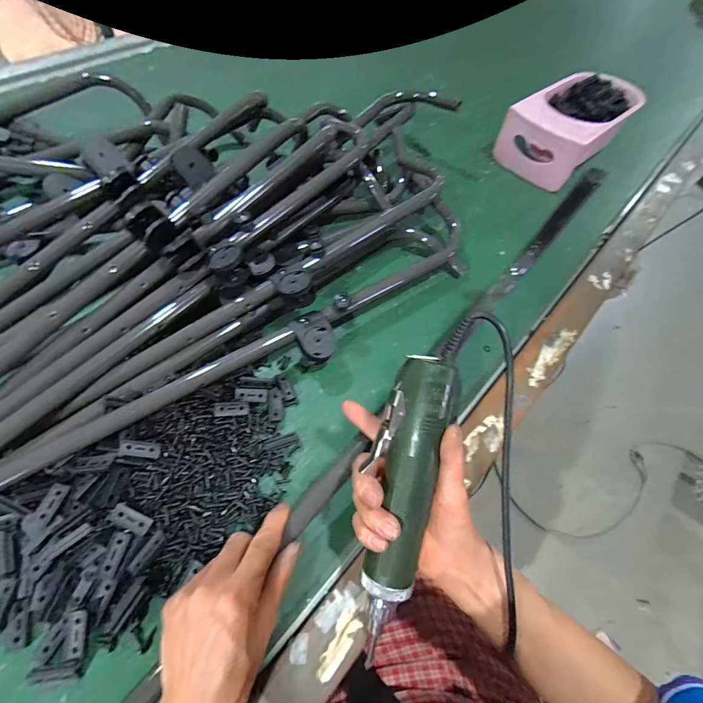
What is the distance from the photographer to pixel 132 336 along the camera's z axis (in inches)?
15.39

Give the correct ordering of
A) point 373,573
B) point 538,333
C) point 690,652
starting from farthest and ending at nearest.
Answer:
point 690,652 > point 538,333 > point 373,573

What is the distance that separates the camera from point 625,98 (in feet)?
2.308

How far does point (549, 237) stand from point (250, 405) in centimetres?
37.4

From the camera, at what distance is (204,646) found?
9.35 inches

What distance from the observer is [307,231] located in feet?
1.628

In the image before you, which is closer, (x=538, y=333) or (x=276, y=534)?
(x=276, y=534)

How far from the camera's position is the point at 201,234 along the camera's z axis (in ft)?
1.384

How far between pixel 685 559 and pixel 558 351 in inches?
53.28

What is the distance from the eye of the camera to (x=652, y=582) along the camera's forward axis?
119.0cm

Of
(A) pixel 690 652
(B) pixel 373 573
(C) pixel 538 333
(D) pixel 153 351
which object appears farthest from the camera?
(A) pixel 690 652

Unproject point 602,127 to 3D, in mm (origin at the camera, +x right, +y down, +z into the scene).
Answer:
(415, -370, 597)

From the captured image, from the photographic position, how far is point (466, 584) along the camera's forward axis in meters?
0.296

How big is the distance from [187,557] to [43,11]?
5.451 ft

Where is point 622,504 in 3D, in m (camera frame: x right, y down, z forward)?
(0.962, 0.542, 1.277)

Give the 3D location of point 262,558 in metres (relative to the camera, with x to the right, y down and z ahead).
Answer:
(-0.067, 0.155, 0.270)

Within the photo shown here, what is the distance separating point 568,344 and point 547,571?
1.007 m

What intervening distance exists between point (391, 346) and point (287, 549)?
0.262 meters

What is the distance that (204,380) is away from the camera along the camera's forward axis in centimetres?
38.0

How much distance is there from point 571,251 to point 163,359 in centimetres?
61.3

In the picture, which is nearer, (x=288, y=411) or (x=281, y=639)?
(x=281, y=639)

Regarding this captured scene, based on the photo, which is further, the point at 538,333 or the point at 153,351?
the point at 538,333

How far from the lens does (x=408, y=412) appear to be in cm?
27.3
